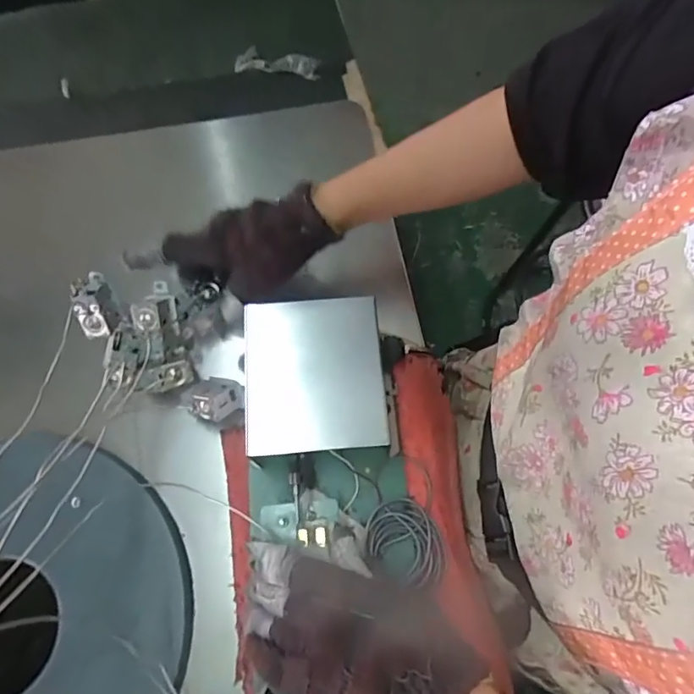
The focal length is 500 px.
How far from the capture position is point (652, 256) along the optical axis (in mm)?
227

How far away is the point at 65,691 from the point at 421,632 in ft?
0.985

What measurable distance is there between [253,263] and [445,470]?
0.247m

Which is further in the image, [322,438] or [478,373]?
[478,373]

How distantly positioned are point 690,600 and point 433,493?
26.0cm

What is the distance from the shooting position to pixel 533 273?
147.1 cm

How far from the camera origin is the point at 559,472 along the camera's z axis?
286mm

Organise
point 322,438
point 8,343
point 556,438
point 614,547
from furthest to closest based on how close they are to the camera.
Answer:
point 8,343 > point 322,438 > point 556,438 > point 614,547

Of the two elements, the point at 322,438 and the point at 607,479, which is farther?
the point at 322,438

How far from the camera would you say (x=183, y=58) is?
981mm

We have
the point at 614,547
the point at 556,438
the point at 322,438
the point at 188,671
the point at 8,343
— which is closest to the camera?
the point at 614,547

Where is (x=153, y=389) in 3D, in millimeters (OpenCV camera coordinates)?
(-173, 38, 448)

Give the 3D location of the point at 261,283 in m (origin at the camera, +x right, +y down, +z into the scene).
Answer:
(-0.068, -0.051, 0.400)

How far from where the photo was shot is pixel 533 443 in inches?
11.87

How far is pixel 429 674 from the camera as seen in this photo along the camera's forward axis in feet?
0.927

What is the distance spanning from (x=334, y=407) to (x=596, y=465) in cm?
18.8

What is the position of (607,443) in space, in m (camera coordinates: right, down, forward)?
(0.122, 0.045, 0.234)

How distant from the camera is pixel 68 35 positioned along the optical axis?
3.068 ft

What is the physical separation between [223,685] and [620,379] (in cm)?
39.7

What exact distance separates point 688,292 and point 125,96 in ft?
3.190

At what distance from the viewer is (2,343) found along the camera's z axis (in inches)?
20.18

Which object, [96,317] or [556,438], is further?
[96,317]

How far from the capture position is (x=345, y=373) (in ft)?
1.259
